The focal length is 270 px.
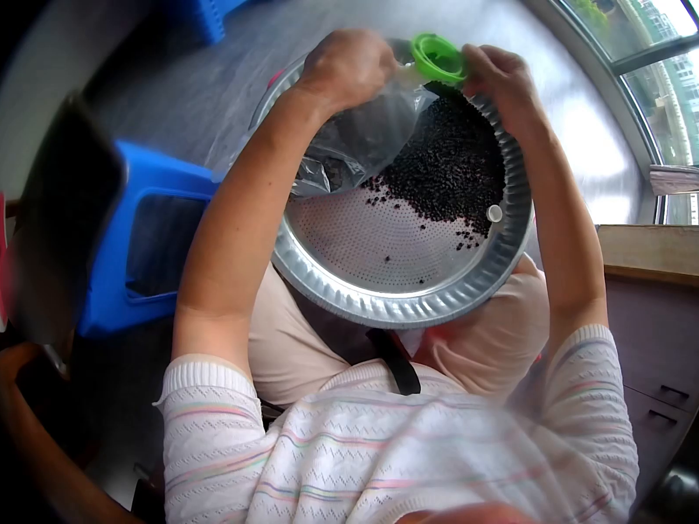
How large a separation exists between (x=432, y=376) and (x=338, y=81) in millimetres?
397

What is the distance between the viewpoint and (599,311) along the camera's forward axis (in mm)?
193

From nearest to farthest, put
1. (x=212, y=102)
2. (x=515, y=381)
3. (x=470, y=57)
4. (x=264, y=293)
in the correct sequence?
(x=470, y=57) < (x=264, y=293) < (x=515, y=381) < (x=212, y=102)

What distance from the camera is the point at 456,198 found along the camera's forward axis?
44.0 cm

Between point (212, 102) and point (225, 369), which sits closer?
point (225, 369)

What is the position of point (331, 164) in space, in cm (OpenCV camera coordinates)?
(-2.5, -12.5, 33.1)

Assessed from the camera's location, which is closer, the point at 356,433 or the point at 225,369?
the point at 225,369

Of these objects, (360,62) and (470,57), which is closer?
(360,62)

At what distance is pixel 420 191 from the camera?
42.7 centimetres

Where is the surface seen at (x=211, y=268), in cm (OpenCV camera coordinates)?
(-10.7, 0.6, 18.7)

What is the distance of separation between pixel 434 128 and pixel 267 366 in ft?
1.50

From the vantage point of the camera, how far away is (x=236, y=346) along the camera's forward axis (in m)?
0.20

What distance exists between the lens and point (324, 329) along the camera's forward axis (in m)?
0.79

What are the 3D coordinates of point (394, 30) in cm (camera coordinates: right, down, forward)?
(13.3, -82.0, 68.0)

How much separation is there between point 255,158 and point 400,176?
0.965 feet

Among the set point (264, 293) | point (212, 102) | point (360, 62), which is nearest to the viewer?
point (360, 62)

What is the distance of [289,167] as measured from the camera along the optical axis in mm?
192

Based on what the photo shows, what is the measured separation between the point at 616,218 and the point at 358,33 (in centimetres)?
160.0

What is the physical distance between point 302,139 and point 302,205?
236mm

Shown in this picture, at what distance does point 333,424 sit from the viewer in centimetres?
19.6

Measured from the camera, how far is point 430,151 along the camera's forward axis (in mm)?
420

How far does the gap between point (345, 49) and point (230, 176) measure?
13.4cm

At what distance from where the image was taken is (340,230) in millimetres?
429
